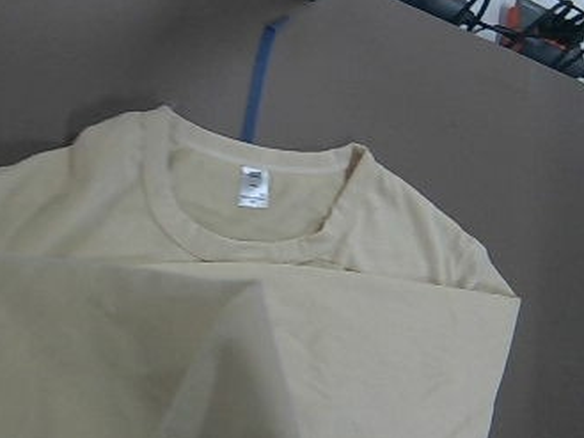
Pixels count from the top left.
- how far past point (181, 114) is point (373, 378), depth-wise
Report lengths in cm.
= 8.0
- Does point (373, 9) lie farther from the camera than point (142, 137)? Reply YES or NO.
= YES
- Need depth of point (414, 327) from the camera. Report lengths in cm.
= 61.9
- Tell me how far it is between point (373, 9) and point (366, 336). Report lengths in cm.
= 23.7
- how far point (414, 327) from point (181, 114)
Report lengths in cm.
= 23.9
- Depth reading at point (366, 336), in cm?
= 59.2
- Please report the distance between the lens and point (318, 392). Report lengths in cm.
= 56.1
